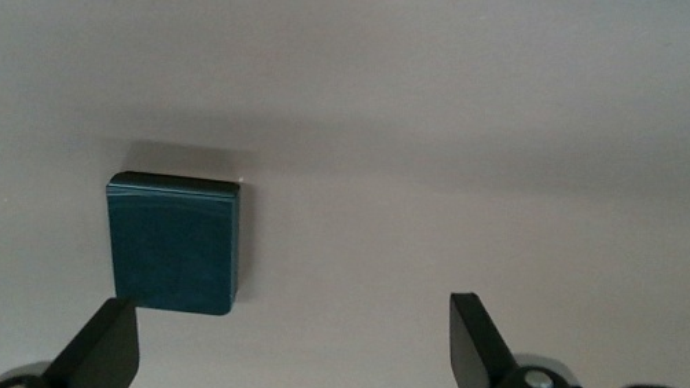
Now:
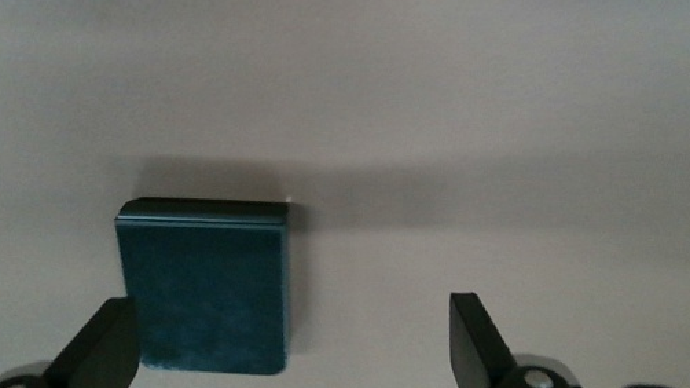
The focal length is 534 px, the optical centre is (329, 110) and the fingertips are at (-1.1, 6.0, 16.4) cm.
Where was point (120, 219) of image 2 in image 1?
[110, 186]
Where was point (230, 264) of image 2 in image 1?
[193, 226]
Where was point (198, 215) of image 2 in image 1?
[171, 186]
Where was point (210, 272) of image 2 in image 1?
[177, 231]
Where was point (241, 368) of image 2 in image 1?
[195, 307]
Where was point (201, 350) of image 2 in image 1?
[165, 292]
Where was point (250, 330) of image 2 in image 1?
[205, 279]
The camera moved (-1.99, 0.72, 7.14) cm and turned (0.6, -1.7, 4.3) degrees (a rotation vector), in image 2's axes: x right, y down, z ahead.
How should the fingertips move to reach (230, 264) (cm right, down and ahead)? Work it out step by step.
Same point in image 1: (193, 226)
Lens distortion: small
Without the rotation = (193, 226) rotated by (-0.6, 1.7, -4.3) degrees = (219, 240)
Shift in y = 240 − 264 = -24 px
Pixels from centre = 240 − 110 = 130 px
Depth = (focal length × move down − pixels from centre × move ahead) ÷ shift = (534 × 0.72 − 130 × 7.14) ÷ (-24) = (384.48 − 928.2) ÷ (-24) = -543.72 ÷ (-24) = 22.7 cm
Right of the camera = (x − centre x) × depth ÷ focal length = (230 − 329) × 22.7 ÷ 534 = -4.2 cm
Down from the camera = (y − centre y) × depth ÷ focal length = (264 − 110) × 22.7 ÷ 534 = 6.5 cm
From the fingertips = (right, down, depth) − fingertips = (-4.2, 6.5, 22.7) − (-1.1, 6.0, 16.4) = (-3.1, 0.5, 6.3) cm
Would the fingertips close on that exact spot? no
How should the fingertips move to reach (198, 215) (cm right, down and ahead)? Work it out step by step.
Same point in image 1: (171, 186)
Lens distortion: small
Without the rotation = (171, 186) rotated by (-0.6, 1.7, -4.3) degrees = (194, 202)
Shift in y = 202 − 215 = -13 px
Pixels from centre = 202 − 110 = 92 px
Depth = (focal length × move down − pixels from centre × move ahead) ÷ shift = (534 × 0.72 − 92 × 7.14) ÷ (-13) = (384.48 − 656.88) ÷ (-13) = -272.4 ÷ (-13) = 21.0 cm
Right of the camera = (x − centre x) × depth ÷ focal length = (198 − 329) × 21.0 ÷ 534 = -5.2 cm
Down from the camera = (y − centre y) × depth ÷ focal length = (215 − 110) × 21.0 ÷ 534 = 4.1 cm
From the fingertips = (right, down, depth) − fingertips = (-5.2, 4.1, 21.0) − (-1.1, 6.0, 16.4) = (-4.1, -1.9, 4.6) cm
Would the fingertips close on that exact spot? no
